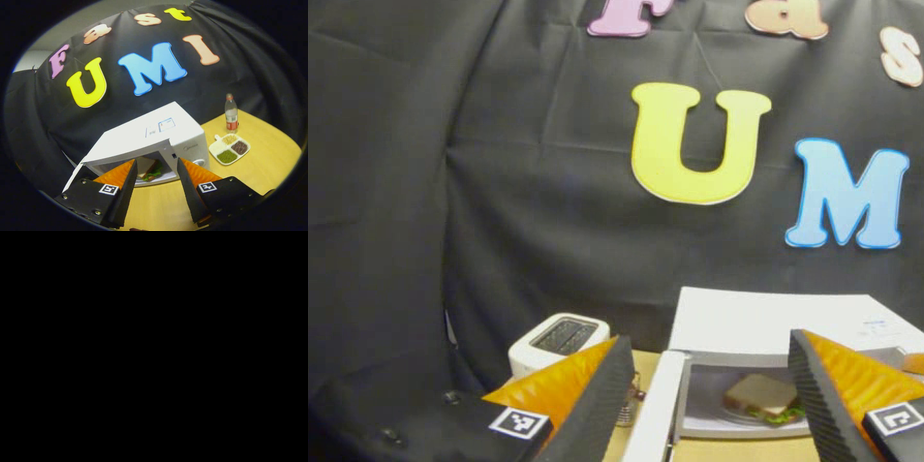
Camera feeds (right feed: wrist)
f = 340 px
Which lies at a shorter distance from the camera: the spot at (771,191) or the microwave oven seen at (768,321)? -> The microwave oven seen at (768,321), by the look of it.
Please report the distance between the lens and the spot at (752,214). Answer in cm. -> Its depth is about 75.9 centimetres.
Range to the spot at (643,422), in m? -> That's 0.283 metres.
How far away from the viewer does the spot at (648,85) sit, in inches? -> Depth: 30.5 inches.
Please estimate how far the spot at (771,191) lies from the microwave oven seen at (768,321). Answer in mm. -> About 412 millimetres, straight-line.
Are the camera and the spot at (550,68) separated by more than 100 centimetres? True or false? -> False
